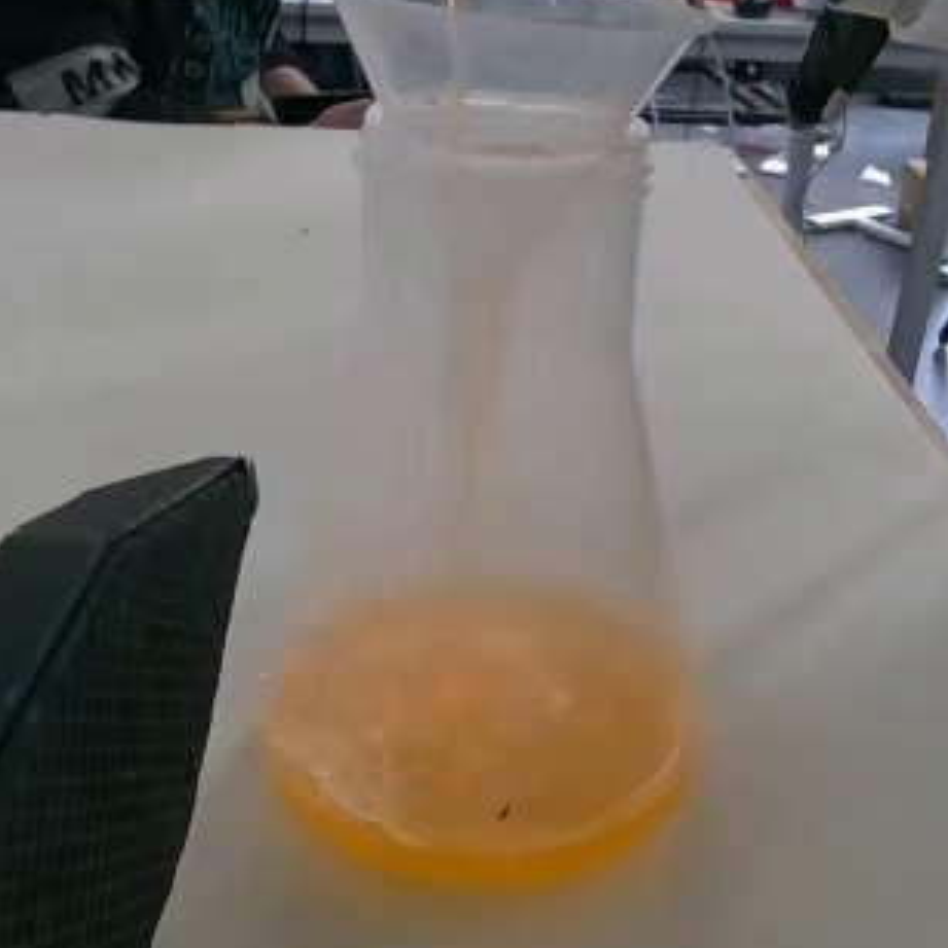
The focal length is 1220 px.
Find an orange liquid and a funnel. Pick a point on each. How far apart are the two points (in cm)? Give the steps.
Orange liquid: at (480, 733), depth ≈ 24.0 cm
Funnel: at (603, 54), depth ≈ 16.7 cm
Gap in the image plane ≈ 11.4 cm
Depth gap = 24.0 - 16.7 = 7.3 cm
Distance = sqrt(gap in the image plane^2 + depth gap^2) = sqrt(11.4^2 + 7.3^2) = 13.5 cm
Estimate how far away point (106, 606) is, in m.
0.07
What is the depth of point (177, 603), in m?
0.08
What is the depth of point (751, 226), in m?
0.57
